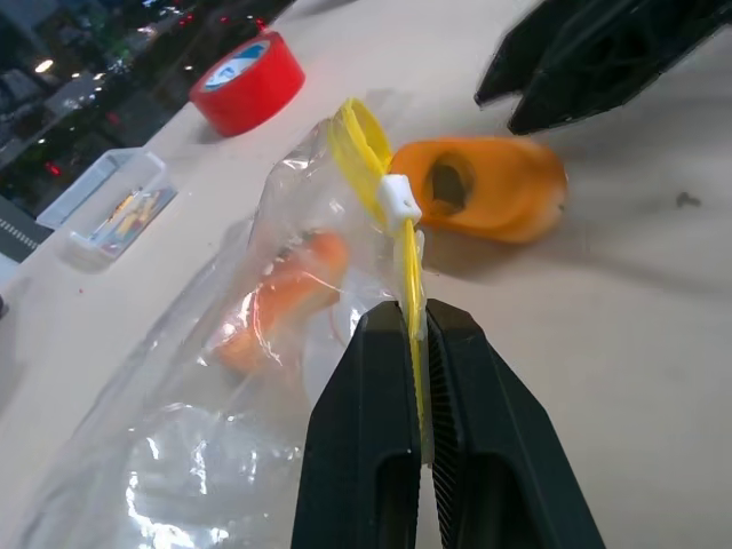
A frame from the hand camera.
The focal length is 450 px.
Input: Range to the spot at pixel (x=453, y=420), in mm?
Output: Roughly 63 mm
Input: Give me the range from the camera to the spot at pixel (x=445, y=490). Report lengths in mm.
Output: Roughly 67 mm
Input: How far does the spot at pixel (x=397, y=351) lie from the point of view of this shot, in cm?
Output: Roughly 7.4 cm
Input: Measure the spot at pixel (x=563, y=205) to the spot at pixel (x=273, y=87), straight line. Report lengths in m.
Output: Roughly 0.321 m
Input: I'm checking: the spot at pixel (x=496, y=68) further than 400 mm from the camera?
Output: No
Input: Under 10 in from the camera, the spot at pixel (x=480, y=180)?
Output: Yes
